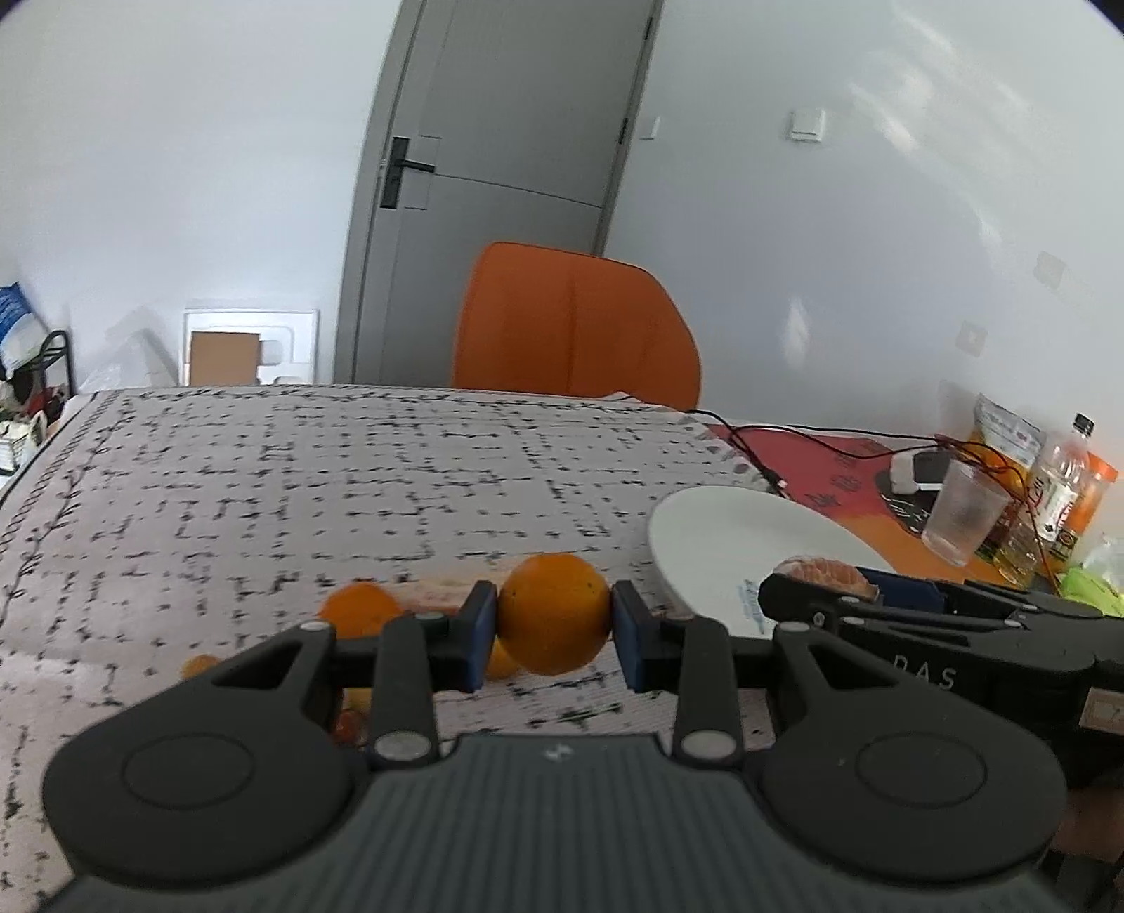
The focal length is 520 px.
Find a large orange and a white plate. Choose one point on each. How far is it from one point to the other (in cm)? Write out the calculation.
Large orange: pixel (552, 622), depth ≈ 13.2 cm
White plate: pixel (716, 540), depth ≈ 35.7 cm
Difference in the image plane ≈ 11.4 cm
Depth difference = 35.7 - 13.2 = 22.5 cm
Distance = √(difference in the image plane² + depth difference²) = √(11.4² + 22.5²) = 25.2 cm
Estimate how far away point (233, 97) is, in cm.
102.6
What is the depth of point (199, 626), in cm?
20.1
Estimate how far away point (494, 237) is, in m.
1.590
